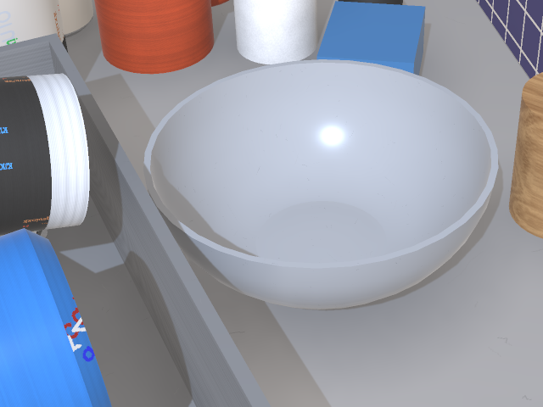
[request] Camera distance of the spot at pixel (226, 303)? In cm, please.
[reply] 49.6 cm
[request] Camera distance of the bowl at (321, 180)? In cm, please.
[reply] 55.3 cm
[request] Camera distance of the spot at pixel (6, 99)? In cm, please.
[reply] 42.0 cm
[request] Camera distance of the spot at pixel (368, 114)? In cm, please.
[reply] 55.1 cm
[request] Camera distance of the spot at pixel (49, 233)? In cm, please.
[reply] 53.5 cm
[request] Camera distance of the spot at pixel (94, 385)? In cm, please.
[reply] 33.6 cm
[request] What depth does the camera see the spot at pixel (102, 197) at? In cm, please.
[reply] 52.2 cm
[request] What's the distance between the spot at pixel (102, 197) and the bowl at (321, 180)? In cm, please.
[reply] 11.1 cm
